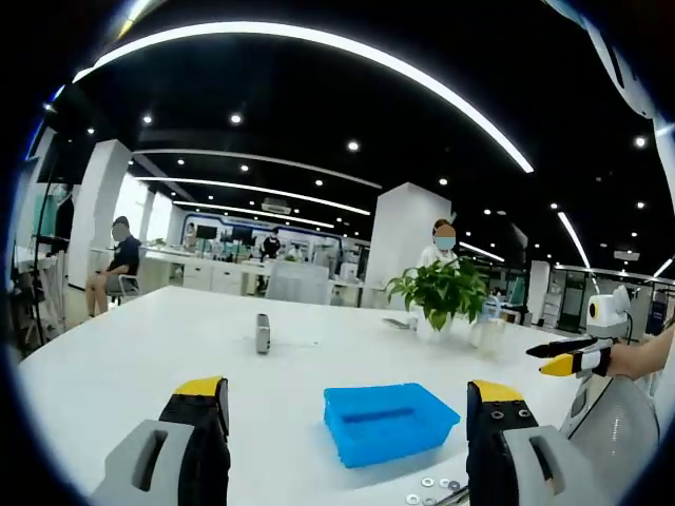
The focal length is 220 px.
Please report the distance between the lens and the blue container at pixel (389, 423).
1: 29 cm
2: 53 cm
1

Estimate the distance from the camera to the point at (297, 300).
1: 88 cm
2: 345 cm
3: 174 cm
3

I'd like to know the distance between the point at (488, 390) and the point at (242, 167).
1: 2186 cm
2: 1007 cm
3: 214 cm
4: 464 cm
4

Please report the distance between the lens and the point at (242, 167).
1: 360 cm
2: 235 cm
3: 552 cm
1

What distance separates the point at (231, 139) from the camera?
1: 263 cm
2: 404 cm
1

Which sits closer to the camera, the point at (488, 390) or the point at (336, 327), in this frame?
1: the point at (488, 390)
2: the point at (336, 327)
1

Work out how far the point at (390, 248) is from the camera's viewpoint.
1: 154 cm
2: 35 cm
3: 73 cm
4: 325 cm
4

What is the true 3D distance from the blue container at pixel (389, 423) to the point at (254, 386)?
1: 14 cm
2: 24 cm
2

